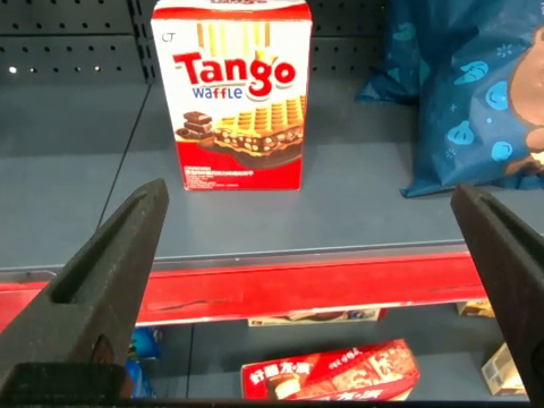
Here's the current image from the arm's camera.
Which is at a greater distance from the camera, the surface at (230, 370) or the surface at (177, 70)? Answer in a sentence.
Measured from the camera, the farther of the surface at (230, 370) and the surface at (177, 70) is the surface at (230, 370).

What's the depth to the surface at (215, 86) in mm? Answer in a sentence.
From where the picture was taken, the surface at (215, 86) is about 253 mm away.

Compute the depth of the white-and-red waffle box near (231, 96) in camera coordinates. (Unit: mm) Answer in a sentence.
From the lens, the white-and-red waffle box near (231, 96) is about 258 mm away.

What is the true 3D distance from the white-and-red waffle box near (231, 96) to the surface at (230, 370) in mm? Answer in a sentence.
distance from the white-and-red waffle box near (231, 96) to the surface at (230, 370) is roughly 529 mm

